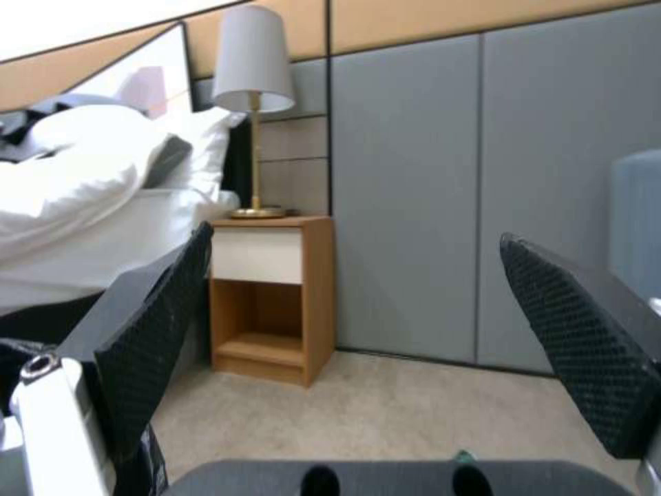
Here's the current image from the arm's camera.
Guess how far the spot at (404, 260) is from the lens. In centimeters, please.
129.7

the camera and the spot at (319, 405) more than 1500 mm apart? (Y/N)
N

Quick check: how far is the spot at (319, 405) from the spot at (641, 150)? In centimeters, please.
116.5

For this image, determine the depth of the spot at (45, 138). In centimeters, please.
94.0

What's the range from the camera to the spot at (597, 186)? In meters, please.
1.065

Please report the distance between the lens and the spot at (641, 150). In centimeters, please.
101.8

